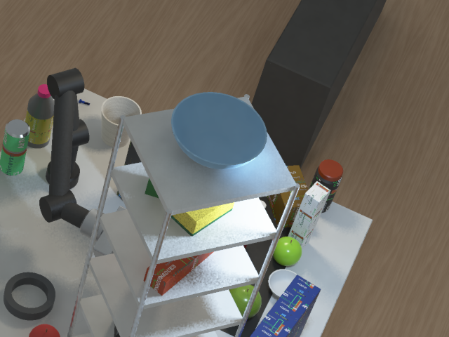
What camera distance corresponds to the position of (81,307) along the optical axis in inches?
111.66

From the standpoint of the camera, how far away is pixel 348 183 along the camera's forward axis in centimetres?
423.7

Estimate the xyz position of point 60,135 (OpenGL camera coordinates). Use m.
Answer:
(-0.340, 0.068, -3.023)

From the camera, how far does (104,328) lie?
9.221ft

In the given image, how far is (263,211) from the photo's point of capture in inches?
100.92

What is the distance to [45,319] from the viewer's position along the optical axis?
296.9cm

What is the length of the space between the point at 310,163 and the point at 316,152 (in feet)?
0.161

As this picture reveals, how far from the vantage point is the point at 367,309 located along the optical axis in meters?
3.946

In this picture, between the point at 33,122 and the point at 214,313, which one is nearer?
the point at 214,313

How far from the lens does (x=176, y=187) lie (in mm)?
2379

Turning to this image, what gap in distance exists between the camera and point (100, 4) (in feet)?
14.784

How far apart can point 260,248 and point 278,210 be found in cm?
10.0

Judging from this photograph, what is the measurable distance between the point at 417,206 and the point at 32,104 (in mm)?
1461

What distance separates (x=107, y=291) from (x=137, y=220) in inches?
10.52

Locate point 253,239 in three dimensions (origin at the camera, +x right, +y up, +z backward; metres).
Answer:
(0.050, -0.122, -2.517)

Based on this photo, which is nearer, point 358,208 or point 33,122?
point 33,122

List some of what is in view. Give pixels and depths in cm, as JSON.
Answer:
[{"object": "bottle", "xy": [40, 117], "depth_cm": 318.8}]
